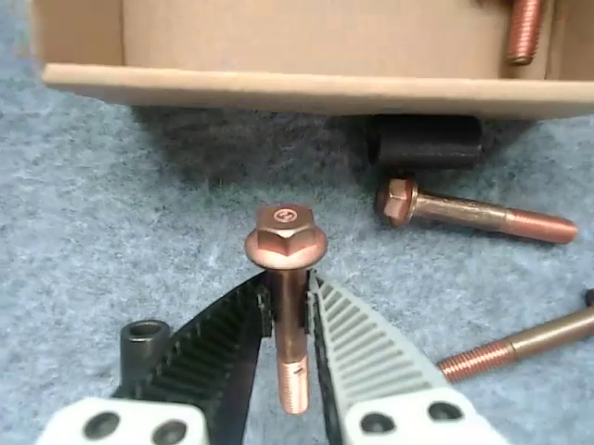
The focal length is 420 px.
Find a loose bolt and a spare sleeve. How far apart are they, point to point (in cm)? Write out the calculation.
Loose bolt: pixel (473, 213), depth ≈ 15.0 cm
Spare sleeve: pixel (426, 141), depth ≈ 13.9 cm
Gap across the image ≈ 3.1 cm
Depth gap = 15.0 - 13.9 = 1.1 cm
Total distance = √(gap across the image² + depth gap²) = √(3.1² + 1.1²) = 3.3 cm
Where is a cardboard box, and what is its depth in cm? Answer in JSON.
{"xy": [279, 88], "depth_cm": 10.1}
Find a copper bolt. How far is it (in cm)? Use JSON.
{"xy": [286, 243], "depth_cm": 11.0}
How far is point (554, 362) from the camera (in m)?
0.169
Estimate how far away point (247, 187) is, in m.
0.157
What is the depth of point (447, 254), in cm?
16.2
